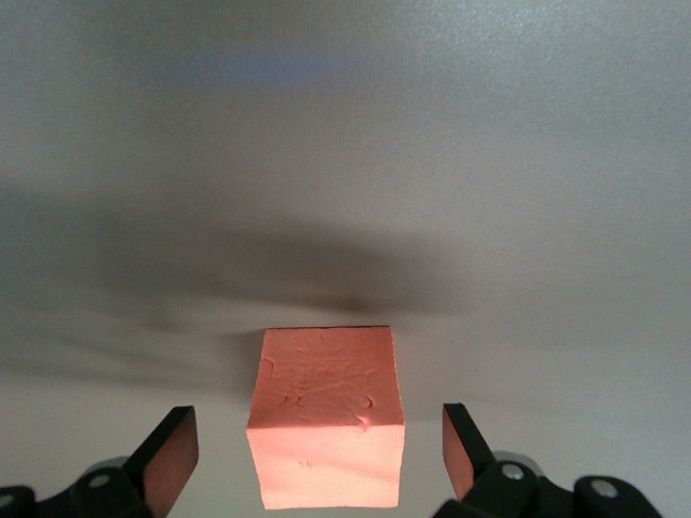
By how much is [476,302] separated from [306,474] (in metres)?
0.109

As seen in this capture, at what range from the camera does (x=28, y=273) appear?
0.632 ft

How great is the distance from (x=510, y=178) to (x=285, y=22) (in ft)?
0.334

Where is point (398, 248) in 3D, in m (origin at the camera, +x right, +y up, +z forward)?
(0.022, 0.005, 0.185)

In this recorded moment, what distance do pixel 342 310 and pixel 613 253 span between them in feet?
0.413

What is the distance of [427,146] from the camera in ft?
0.525

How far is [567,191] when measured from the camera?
0.170m

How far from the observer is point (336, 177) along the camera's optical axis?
6.57 inches

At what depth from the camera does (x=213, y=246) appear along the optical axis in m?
0.184

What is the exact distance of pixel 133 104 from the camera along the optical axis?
0.498 ft

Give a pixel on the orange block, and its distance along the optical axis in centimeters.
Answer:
(329, 433), 16.3 centimeters

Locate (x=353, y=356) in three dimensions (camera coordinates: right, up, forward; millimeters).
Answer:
(2, -44, 191)

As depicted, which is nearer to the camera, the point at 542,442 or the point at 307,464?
the point at 307,464

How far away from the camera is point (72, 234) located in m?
0.182

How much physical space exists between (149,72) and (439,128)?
106 mm

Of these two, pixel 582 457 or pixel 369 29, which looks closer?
pixel 369 29

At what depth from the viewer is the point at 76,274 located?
0.193 metres
